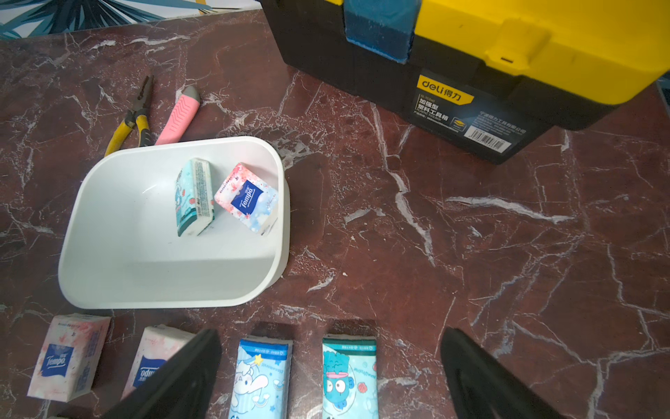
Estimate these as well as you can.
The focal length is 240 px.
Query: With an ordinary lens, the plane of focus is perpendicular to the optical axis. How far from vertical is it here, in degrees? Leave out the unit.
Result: 73
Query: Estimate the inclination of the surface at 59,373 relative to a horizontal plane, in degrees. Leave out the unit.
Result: 4
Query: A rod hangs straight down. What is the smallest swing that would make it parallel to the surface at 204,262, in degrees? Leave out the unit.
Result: 87
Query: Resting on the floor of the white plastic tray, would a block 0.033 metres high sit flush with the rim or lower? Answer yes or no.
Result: yes
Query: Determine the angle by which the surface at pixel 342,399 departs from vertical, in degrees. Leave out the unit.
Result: 89
